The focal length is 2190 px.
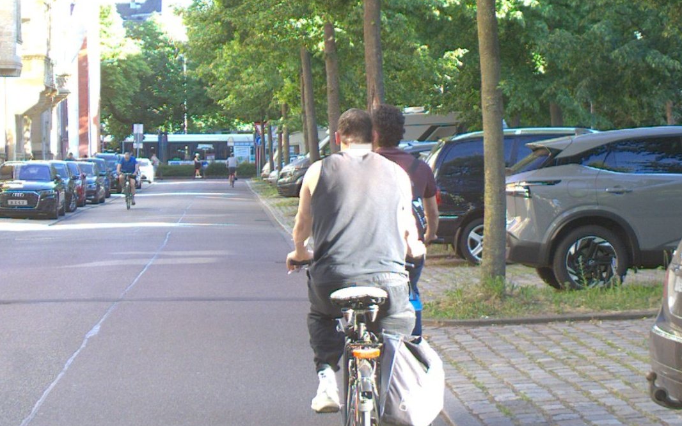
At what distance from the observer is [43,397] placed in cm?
1342

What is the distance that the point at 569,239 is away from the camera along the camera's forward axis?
69.6ft

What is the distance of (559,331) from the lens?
17.1 m

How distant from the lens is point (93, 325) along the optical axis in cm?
1845

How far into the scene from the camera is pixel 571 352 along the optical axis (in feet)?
51.1

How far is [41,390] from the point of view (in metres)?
13.8

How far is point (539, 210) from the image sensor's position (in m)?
21.3

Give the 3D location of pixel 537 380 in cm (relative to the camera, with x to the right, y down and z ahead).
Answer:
(124, 105, 1397)

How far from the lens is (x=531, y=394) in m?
13.2

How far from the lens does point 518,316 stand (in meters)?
18.3

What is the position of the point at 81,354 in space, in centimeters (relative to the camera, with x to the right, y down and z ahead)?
(-190, 104, 1604)

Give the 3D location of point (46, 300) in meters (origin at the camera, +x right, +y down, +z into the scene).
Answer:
(-2.97, 0.88, 22.00)
